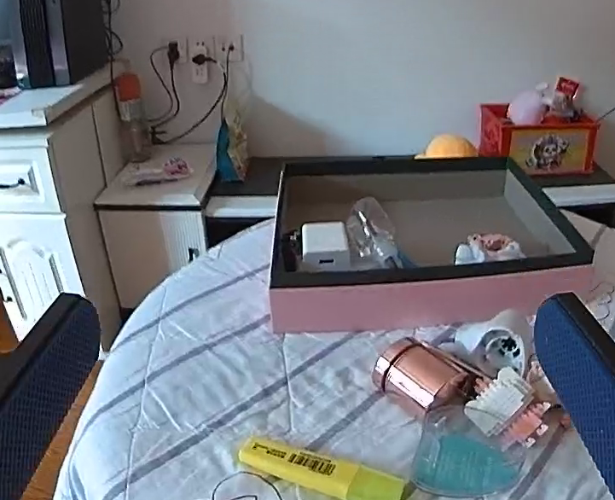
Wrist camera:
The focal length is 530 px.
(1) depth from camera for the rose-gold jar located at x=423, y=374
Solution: roughly 13.3 inches
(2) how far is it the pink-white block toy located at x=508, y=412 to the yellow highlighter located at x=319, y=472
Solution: roughly 4.9 inches
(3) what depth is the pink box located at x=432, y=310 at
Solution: roughly 16.8 inches
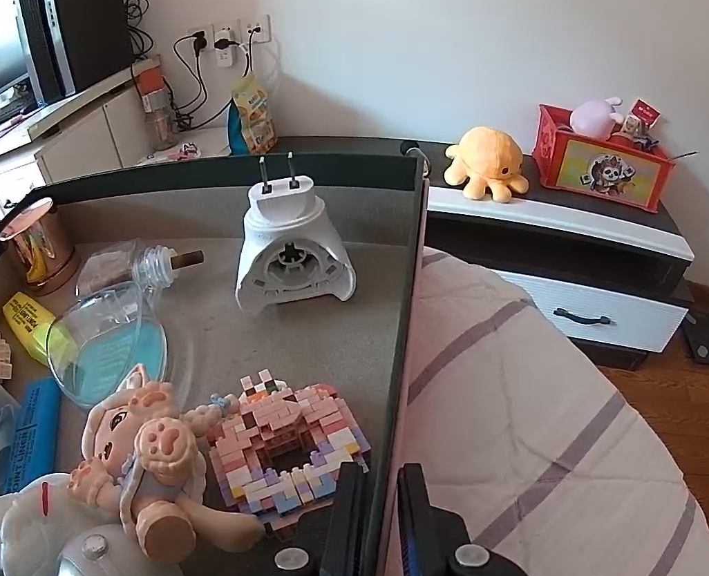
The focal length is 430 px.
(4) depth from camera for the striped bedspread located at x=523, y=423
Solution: roughly 6.0 inches
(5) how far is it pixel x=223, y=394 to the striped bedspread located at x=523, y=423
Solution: roughly 4.9 inches
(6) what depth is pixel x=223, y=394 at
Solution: roughly 6.7 inches
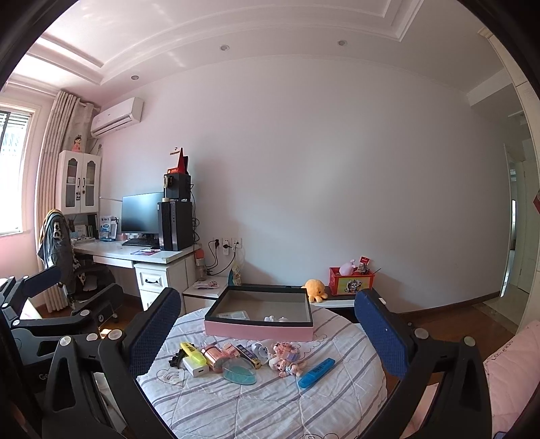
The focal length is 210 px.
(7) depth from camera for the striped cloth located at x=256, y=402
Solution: roughly 10.8 inches
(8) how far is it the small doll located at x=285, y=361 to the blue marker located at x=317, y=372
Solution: roughly 2.7 inches
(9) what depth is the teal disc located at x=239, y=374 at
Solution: roughly 13.7 inches
